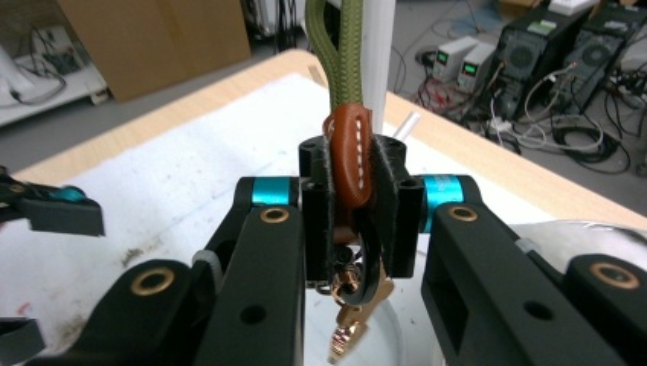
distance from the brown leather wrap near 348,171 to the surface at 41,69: 2.17 m
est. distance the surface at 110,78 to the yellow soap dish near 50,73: not found
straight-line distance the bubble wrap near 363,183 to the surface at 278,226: not found
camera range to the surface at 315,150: 0.11 m
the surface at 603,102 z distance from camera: 1.46 m
